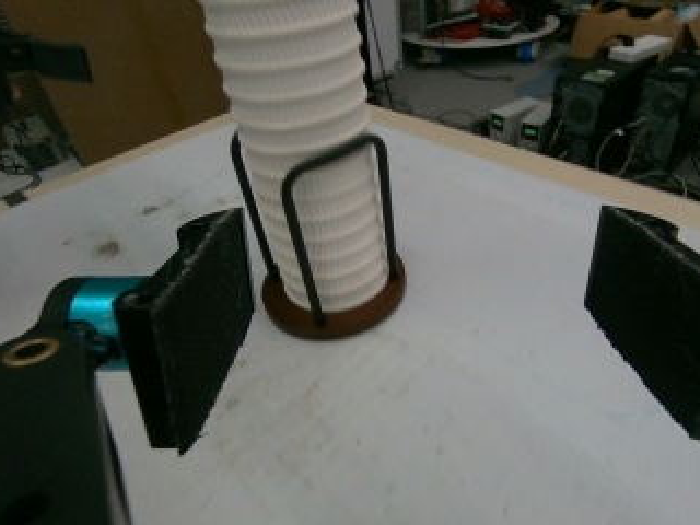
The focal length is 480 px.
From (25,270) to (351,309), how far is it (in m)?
0.315

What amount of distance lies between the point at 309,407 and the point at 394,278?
11.0 cm

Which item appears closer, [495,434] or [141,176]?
[495,434]

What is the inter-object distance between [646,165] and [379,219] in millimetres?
1605

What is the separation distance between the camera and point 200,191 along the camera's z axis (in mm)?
518

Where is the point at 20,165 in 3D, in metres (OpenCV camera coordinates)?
(-1.346, -0.400, 2.036)

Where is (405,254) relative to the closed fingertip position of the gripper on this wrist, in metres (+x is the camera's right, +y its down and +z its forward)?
(0.029, -0.012, 0.271)

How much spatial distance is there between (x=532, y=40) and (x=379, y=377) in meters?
2.926

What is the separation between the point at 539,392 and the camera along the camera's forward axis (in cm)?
26.6

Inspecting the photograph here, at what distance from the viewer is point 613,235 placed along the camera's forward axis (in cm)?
9.9

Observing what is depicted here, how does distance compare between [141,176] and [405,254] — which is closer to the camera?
[405,254]

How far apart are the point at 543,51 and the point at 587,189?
9.244 ft

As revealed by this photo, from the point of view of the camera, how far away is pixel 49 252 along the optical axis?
461 mm

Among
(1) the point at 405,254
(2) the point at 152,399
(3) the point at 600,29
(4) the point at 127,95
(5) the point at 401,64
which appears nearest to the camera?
(2) the point at 152,399

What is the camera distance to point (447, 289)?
343 mm

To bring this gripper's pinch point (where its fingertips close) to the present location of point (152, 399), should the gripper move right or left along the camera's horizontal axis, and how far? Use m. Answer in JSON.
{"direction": "left", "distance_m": 0.047}

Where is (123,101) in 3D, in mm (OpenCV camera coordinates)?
(-837, -598, 1819)

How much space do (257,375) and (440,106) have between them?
2.262 meters

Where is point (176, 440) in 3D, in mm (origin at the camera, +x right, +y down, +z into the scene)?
(-28, 29, 79)

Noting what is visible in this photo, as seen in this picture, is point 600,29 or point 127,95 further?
point 600,29

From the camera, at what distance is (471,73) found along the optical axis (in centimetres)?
265.5

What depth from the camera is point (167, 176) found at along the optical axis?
557 mm

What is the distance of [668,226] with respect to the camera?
0.091m

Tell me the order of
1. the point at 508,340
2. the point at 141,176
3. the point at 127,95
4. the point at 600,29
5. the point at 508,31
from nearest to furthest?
the point at 508,340, the point at 141,176, the point at 127,95, the point at 600,29, the point at 508,31

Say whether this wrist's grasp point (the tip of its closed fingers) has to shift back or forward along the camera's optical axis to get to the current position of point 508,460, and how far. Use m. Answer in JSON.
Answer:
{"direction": "forward", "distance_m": 0.127}

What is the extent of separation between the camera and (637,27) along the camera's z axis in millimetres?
2056

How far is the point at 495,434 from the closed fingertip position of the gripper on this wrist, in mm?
175
